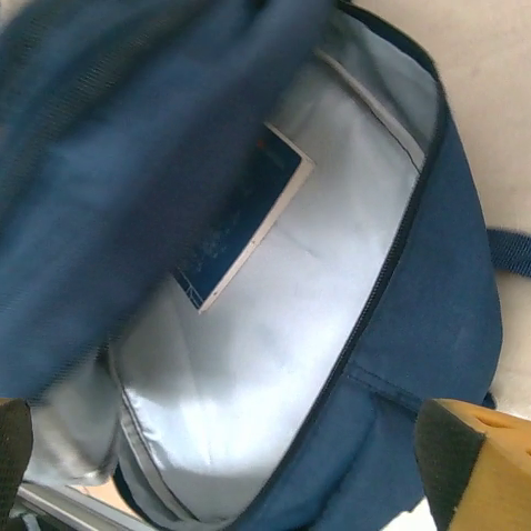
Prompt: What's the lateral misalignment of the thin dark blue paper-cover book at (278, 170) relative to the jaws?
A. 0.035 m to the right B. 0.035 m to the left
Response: A

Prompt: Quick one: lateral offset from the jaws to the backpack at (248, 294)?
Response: 0.017 m to the right.

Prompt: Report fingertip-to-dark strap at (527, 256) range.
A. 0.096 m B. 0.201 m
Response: B

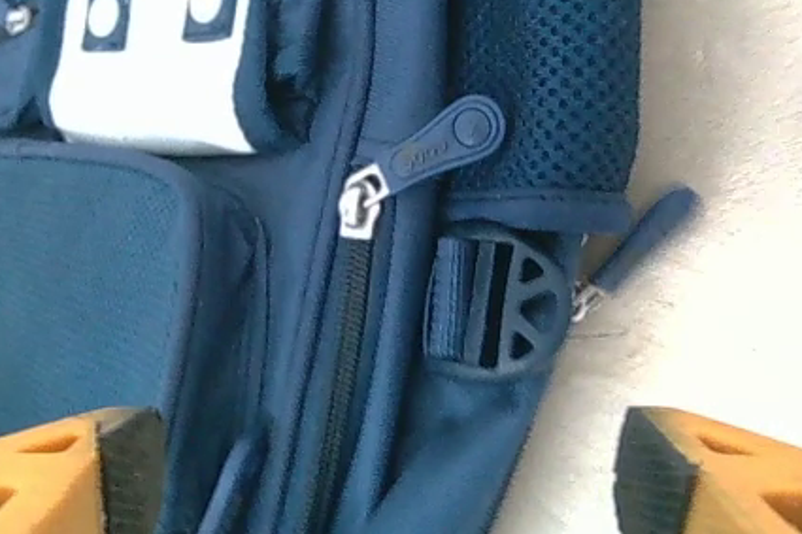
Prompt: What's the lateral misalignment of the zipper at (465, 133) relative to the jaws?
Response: 0.014 m to the right.

